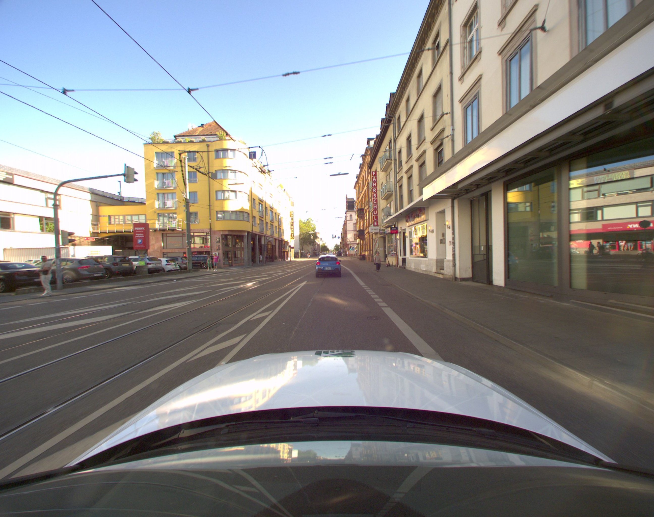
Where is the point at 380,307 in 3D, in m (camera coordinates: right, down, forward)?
(1.40, 1.43, 7.06)

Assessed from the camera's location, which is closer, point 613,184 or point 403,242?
point 613,184

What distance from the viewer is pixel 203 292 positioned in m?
10.4

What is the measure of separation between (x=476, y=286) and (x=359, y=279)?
21.8ft

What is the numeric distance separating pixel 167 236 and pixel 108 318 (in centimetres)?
3202

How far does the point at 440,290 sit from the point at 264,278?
1077cm

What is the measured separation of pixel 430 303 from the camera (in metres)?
7.56

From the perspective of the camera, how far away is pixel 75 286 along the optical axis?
13.4 m

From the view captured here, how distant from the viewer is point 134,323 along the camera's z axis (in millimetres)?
5738

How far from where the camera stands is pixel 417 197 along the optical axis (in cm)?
1226

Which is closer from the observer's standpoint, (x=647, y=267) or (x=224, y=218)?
(x=647, y=267)

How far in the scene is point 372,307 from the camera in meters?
7.02

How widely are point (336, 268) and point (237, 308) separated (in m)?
9.01

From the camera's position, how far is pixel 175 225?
3279cm

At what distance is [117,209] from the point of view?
34.3 metres

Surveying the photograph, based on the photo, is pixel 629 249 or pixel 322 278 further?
pixel 322 278

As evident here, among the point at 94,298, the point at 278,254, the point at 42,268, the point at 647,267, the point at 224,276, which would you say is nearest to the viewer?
the point at 647,267

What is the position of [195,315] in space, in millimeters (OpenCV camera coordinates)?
(-3508, 1487, 6287)

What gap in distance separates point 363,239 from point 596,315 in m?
42.4

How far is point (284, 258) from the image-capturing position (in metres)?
61.0

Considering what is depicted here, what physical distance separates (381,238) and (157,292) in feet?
79.2

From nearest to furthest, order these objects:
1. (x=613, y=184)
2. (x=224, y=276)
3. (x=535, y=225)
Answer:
(x=613, y=184) → (x=224, y=276) → (x=535, y=225)

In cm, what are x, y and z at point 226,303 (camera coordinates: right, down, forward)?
(-341, 147, 794)
